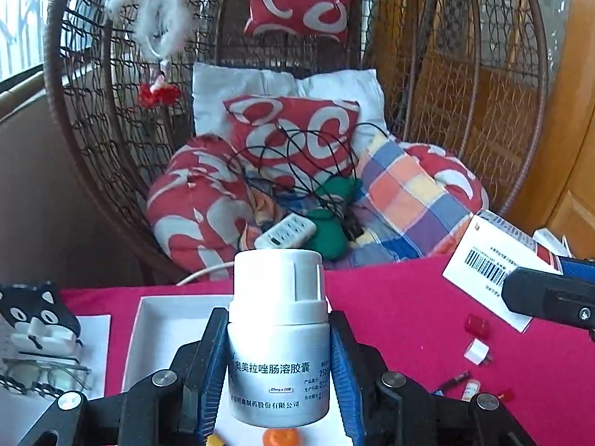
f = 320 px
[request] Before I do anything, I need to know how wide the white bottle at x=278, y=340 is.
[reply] 3.2cm.
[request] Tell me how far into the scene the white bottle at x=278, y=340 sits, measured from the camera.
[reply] 9.4cm.
